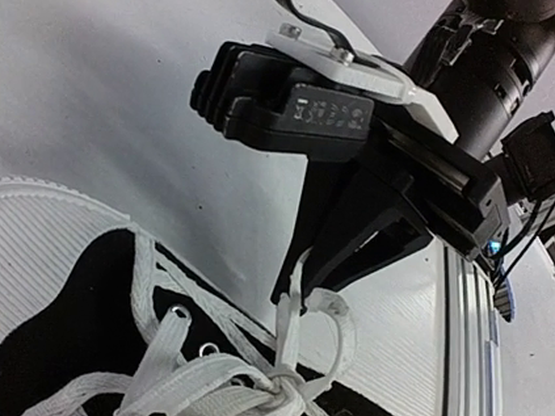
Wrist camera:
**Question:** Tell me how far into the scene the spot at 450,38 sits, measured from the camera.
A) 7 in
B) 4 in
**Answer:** A)

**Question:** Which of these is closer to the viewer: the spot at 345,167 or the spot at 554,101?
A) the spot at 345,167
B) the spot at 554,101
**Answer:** A)

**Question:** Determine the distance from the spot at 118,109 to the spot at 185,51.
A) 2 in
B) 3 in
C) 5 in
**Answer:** B)

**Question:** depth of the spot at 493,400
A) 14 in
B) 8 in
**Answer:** A)

